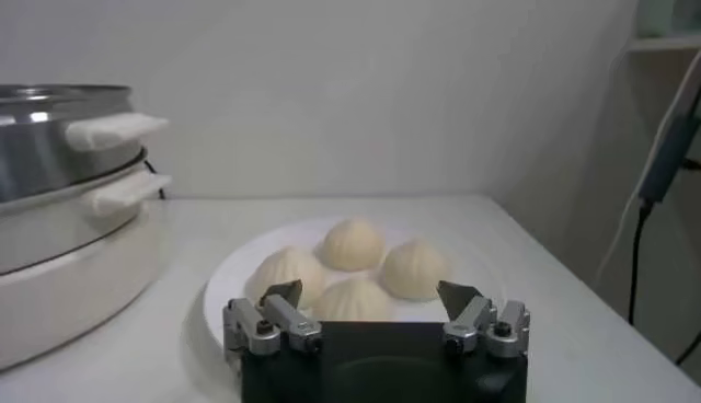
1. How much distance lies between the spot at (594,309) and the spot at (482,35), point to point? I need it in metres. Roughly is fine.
0.41
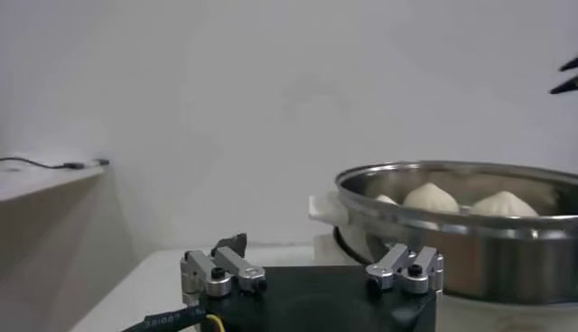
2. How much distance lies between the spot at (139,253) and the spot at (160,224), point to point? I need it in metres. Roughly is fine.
0.09
